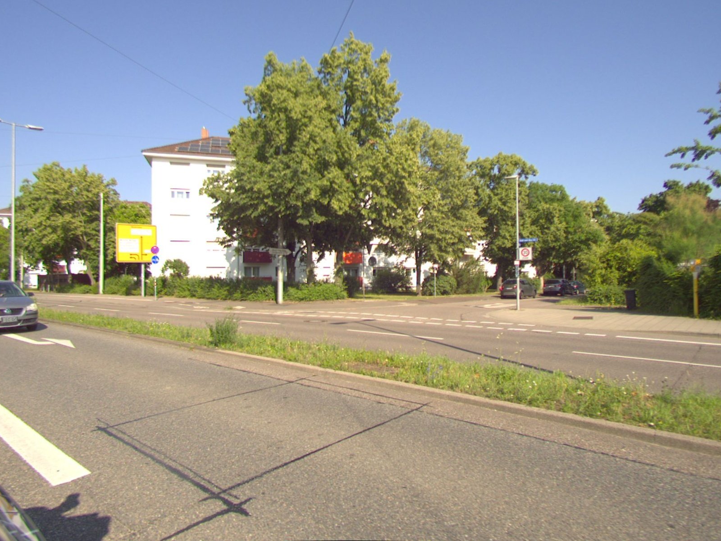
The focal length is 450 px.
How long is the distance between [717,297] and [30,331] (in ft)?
68.5

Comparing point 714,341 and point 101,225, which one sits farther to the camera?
point 101,225

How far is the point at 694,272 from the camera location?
1541 centimetres

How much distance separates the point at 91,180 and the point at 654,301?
4850 cm

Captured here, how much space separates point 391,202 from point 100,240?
3342 cm

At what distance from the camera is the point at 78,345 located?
390 inches

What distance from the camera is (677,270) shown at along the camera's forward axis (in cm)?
1668

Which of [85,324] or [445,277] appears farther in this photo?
[445,277]

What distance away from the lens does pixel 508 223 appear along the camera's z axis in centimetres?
4402

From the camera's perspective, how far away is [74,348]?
961cm

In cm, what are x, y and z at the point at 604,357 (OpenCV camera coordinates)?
(453, 157, 845)

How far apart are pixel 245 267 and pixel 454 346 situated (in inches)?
1610

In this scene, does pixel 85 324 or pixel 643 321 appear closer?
pixel 85 324

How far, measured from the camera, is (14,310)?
500 inches

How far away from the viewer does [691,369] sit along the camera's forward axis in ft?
24.2

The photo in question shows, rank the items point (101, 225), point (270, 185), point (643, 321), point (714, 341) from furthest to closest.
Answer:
point (101, 225) → point (270, 185) → point (643, 321) → point (714, 341)

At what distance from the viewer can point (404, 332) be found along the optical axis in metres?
12.3

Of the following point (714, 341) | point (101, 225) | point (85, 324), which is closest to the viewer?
point (714, 341)

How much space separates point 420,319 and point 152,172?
3872 cm

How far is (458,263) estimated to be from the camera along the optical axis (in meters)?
41.1

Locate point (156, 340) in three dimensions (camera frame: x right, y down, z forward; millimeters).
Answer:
(-4572, 1514, 9976)

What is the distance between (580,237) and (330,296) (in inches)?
1470

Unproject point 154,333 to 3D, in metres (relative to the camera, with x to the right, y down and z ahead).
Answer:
(-4.92, 1.47, 10.66)
